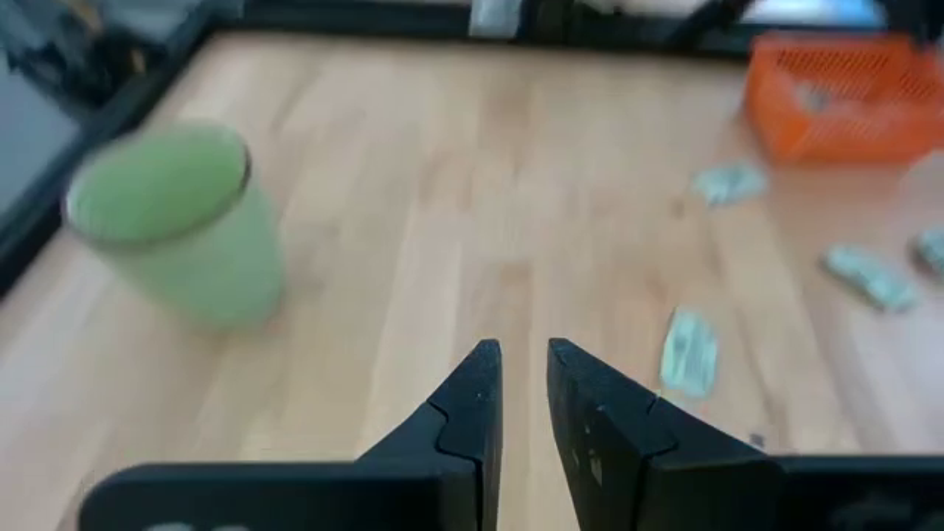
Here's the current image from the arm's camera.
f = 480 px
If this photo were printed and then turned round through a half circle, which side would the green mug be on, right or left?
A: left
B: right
B
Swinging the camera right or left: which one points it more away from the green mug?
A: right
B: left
A
